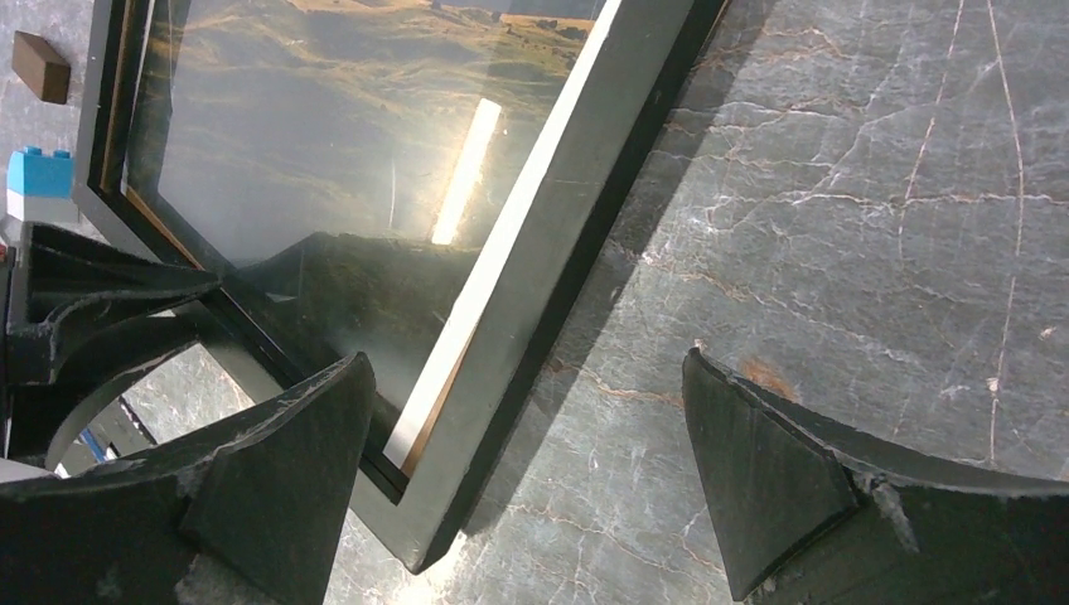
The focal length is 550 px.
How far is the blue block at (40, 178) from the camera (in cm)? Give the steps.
Real size ≈ 3.0 cm
Edges: (39, 195), (42, 152)
Size in pixels = sqrt((42 - 39)^2 + (195 - 152)^2) = 43 px
Distance from the camera = focal length * real size / size in pixels = 550 * 3.0 / 43 = 38.4 cm
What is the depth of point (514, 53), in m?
0.193
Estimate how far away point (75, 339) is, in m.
0.204
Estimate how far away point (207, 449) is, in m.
0.083
